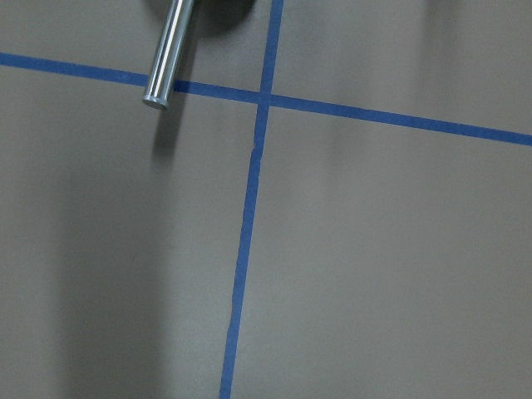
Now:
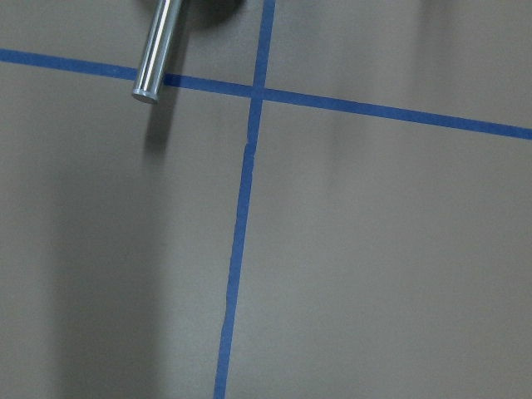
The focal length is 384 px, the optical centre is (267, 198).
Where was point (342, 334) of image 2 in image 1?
[346, 337]
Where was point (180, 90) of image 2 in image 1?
[189, 95]
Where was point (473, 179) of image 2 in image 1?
[476, 184]
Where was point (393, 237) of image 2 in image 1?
[397, 241]
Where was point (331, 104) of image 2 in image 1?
[336, 110]
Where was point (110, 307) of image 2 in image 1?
[118, 309]
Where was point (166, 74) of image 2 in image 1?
[176, 80]
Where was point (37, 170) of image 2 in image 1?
[48, 174]
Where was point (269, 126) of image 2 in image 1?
[276, 132]
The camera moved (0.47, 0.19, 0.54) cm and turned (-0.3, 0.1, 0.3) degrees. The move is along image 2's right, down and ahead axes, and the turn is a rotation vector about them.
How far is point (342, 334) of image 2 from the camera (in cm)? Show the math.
In image 1: (346, 337)
Lens distortion: small
With the camera's turn undone = (346, 337) rotated by (0.3, -0.1, -0.3) degrees = (346, 334)
Parallax in x = 346 - 342 = 4 px, too small to triangulate
Depth ≈ 34.7 cm
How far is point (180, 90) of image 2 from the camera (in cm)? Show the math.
In image 1: (189, 95)
Lens distortion: small
With the camera's turn undone = (189, 95) rotated by (0.3, -0.1, -0.3) degrees = (188, 93)
Parallax in x = 188 - 180 = 8 px, too small to triangulate
Depth ≈ 31.9 cm
